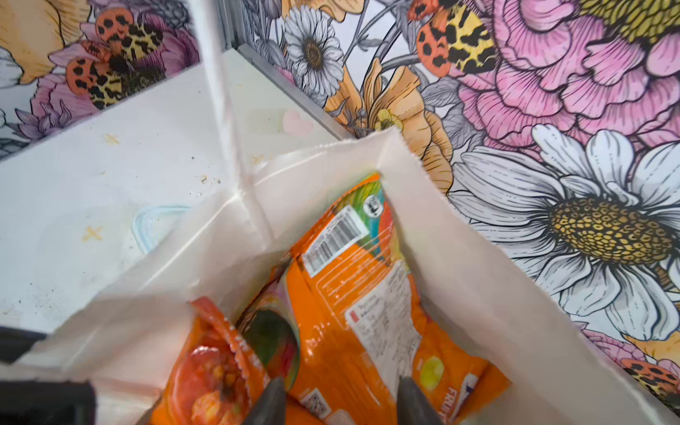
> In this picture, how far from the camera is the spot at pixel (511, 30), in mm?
269 millimetres
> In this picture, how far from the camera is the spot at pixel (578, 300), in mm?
372 millimetres
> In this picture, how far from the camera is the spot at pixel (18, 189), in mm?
343 millimetres
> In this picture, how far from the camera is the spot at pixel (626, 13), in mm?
218 millimetres
